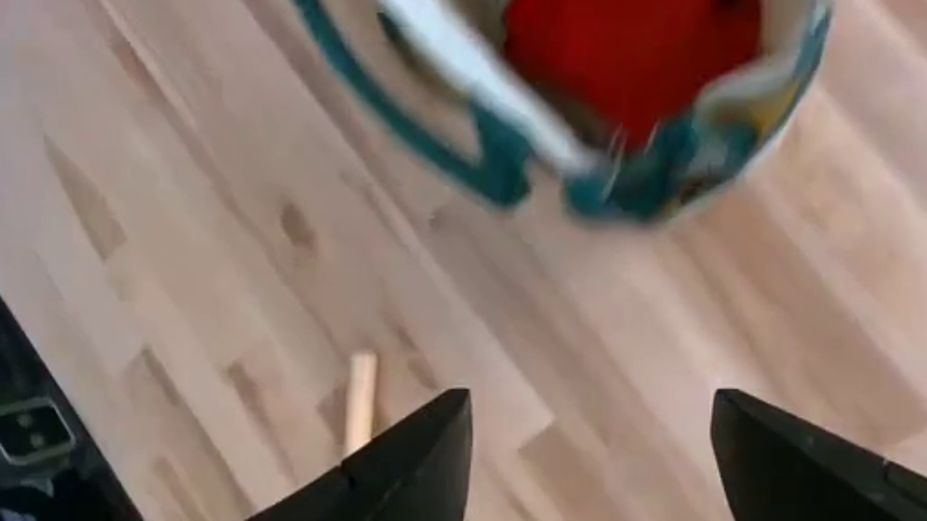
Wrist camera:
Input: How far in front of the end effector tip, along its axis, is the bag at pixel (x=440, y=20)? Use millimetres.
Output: About 125 mm.
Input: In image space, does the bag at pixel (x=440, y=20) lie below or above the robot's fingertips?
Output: In the picture, the bag at pixel (x=440, y=20) is above the robot's fingertips.
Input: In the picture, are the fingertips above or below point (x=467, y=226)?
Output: In the picture, the fingertips are below point (x=467, y=226).
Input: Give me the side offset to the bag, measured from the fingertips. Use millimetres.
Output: Roughly 47 mm left for the bag.
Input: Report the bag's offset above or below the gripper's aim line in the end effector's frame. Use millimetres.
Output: Around 78 mm up, I think.
